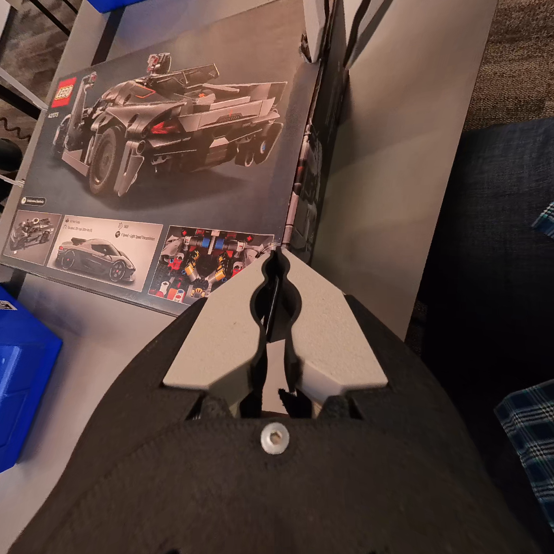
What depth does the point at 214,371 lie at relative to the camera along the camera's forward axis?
0.219ft

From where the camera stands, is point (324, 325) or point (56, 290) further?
point (56, 290)

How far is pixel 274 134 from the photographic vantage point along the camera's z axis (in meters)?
0.168

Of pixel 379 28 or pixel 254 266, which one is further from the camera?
pixel 379 28

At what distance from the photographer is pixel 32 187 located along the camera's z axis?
0.288 metres

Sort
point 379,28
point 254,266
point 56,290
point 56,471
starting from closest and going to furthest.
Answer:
point 254,266, point 379,28, point 56,471, point 56,290

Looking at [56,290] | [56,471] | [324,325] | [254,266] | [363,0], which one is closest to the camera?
[324,325]

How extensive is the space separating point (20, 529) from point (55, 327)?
0.842 feet

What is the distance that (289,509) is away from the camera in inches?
1.58

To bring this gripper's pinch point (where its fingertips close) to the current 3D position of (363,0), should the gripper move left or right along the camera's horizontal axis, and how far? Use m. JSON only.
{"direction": "right", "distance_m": 0.052}

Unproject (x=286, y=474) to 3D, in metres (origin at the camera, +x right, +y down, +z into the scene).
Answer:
(0.002, 0.037, 0.044)

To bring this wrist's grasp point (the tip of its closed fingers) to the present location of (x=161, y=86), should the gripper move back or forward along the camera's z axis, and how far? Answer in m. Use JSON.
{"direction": "forward", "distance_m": 0.073}

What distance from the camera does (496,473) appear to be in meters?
0.178

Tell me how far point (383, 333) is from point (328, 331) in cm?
1.9

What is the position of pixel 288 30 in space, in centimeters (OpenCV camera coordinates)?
(0.9, -18.9, 17.8)

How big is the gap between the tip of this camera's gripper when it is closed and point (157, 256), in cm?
10.5

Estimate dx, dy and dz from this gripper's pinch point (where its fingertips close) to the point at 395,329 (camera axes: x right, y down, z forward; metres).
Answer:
(0.091, 0.056, 0.027)

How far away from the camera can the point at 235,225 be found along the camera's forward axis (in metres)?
0.167

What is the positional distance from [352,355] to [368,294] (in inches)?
5.11

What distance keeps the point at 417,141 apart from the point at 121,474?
10.19 inches

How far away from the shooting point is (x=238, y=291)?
98 millimetres

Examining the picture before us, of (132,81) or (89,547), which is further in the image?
(132,81)

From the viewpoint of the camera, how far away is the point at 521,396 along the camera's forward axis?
181mm

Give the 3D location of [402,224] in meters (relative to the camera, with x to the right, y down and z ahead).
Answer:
(0.102, -0.043, 0.189)

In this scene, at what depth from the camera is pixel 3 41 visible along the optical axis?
115.95 inches

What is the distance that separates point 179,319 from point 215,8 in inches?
18.23

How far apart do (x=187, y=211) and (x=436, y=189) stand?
19.8 cm
